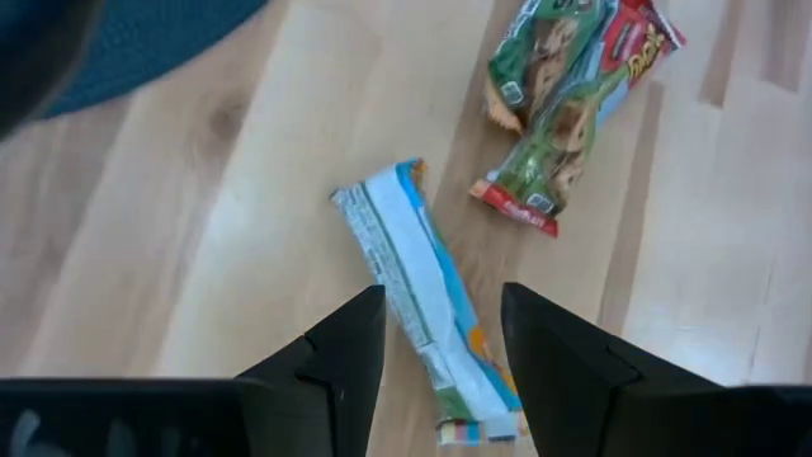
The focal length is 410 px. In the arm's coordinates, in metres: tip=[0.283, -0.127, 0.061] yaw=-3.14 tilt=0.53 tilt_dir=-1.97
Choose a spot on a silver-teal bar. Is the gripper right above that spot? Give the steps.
Silver-teal bar: at (425, 295)
Spot straight below the gripper: (406, 299)
Gap right in the picture ~ 0.007 m
Gap up in the picture ~ 0.002 m
Picture right, in the arm's axes = (cos(yaw), sin(yaw)) = (cos(-3.14), sin(-3.14)) = (-1.000, -0.002)
Picture up, in the arm's axes = (-sin(yaw), cos(yaw)) = (0.002, -1.000)
Move = gap right * picture right + gap up * picture up = 0.007 * (-1.000, -0.002) + 0.002 * (0.002, -1.000) = (-0.007, -0.002) m
Target = tip + move = (0.283, -0.127) + (-0.007, -0.002) = (0.276, -0.129) m
Length of the move = sqrt((-0.007)**2 + (-0.002)**2) = 0.007 m
Lined up (within 0.02 m)? 0.007 < 0.02, so yes
